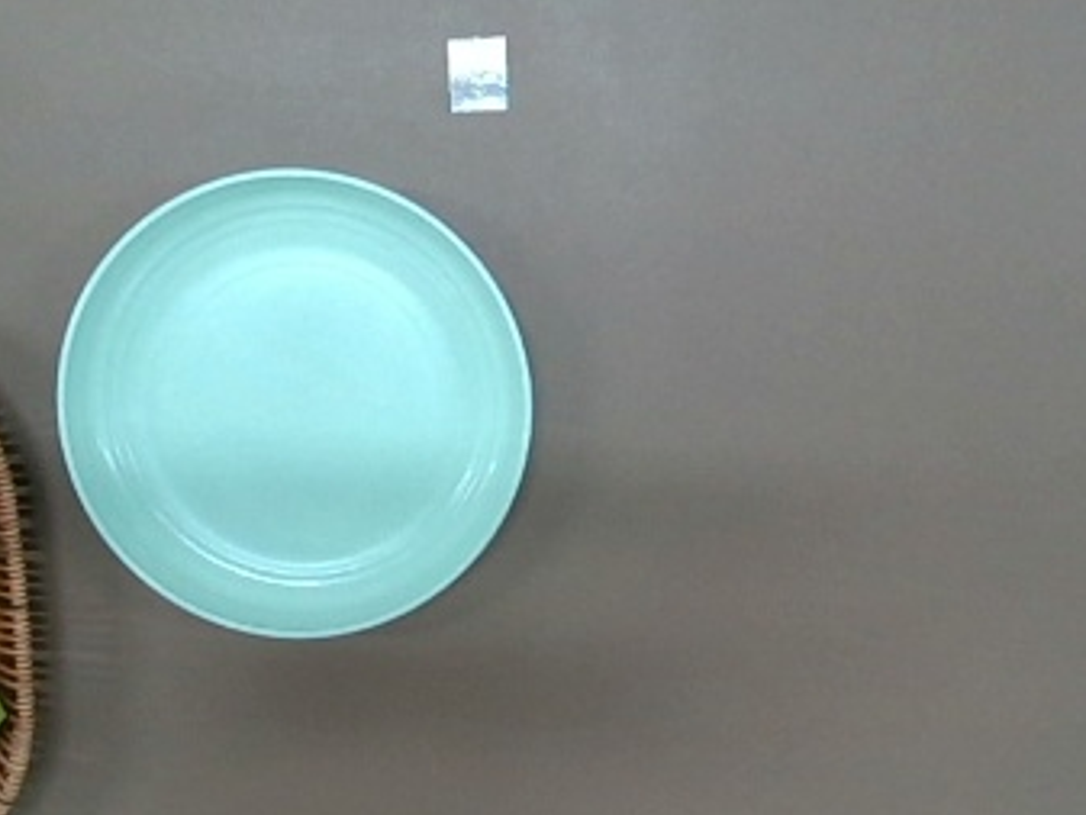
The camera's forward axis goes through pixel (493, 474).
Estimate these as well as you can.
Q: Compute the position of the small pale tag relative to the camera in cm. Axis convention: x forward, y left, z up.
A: (52.3, 0.8, 16.7)
